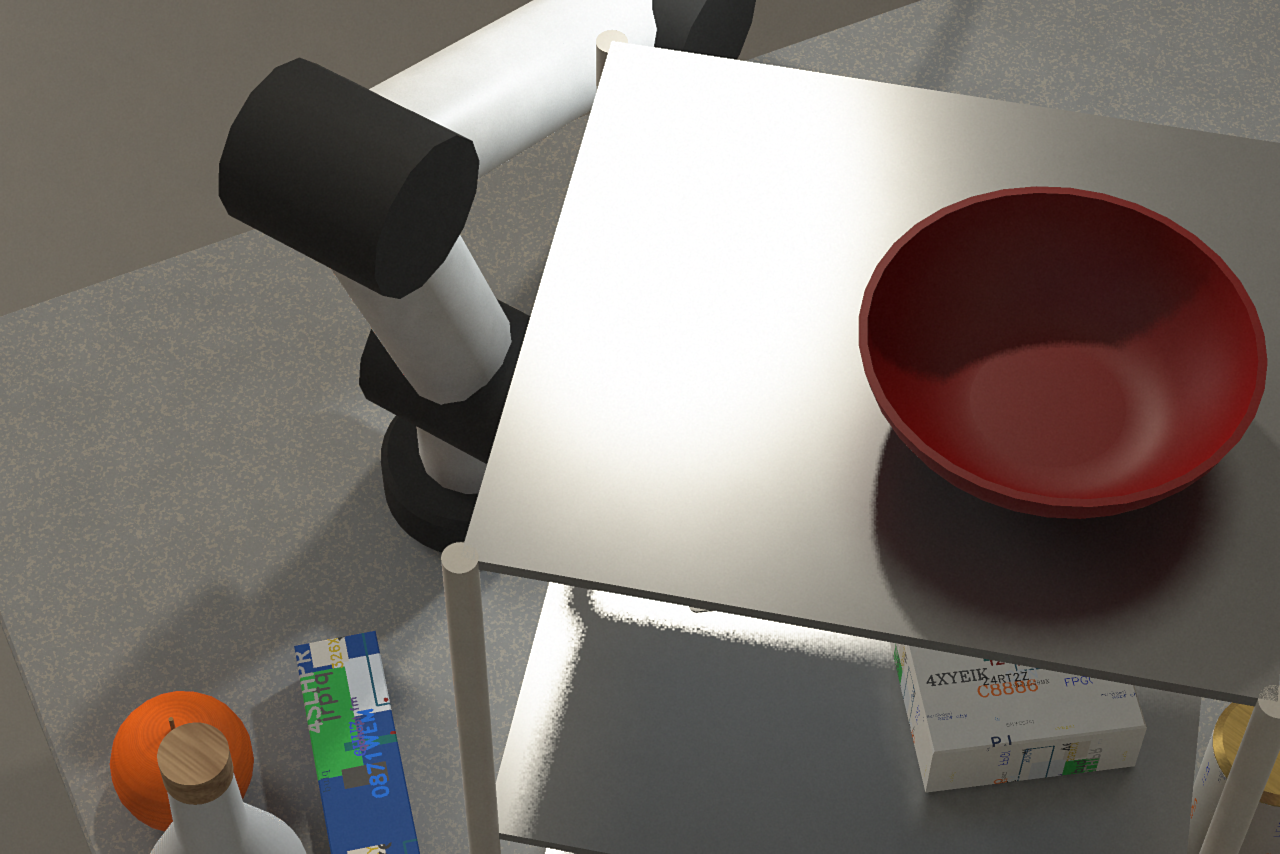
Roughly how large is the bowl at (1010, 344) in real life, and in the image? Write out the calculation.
Physical size ≈ 13.2 cm
Opposite edges: (858, 319), (1264, 386)
Apparent size = √((1264 - 858)² + (386 - 319)²) = 411 px
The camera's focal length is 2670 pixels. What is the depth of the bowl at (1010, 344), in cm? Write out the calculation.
Depth = focal length · physical size / apparent size = 2670 · 13.2 / 411 = 85.8 cm
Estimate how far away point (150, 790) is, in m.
1.383
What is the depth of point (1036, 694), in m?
1.013
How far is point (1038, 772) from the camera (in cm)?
102.2
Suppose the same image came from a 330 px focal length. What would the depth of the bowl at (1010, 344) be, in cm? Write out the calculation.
Depth = focal length · physical size / apparent size = 330 · 13.2 / 411 = 10.6 cm
